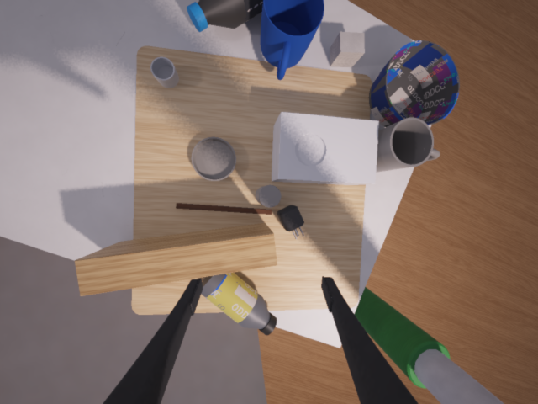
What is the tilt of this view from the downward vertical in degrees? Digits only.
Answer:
8
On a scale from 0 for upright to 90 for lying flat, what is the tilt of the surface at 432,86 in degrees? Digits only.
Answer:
11
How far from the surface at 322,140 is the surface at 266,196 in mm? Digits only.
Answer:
112
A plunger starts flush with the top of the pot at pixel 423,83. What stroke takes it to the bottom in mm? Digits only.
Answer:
53
